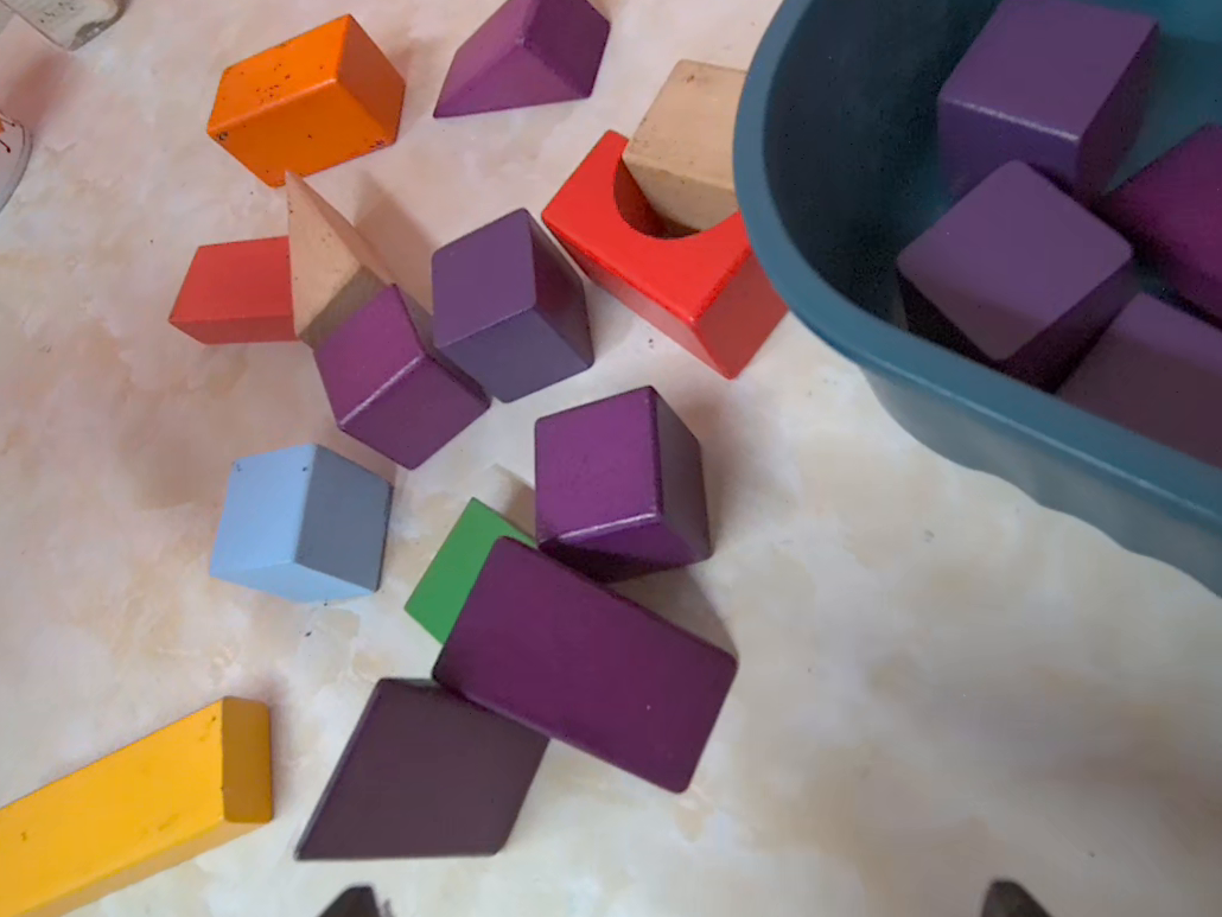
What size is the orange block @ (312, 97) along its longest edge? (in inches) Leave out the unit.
2.6
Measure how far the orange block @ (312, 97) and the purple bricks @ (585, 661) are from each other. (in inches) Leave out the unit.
8.3
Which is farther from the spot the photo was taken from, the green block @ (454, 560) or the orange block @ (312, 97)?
orange block
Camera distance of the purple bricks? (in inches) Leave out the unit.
6.3
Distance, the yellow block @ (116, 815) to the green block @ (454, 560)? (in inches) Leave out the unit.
4.3
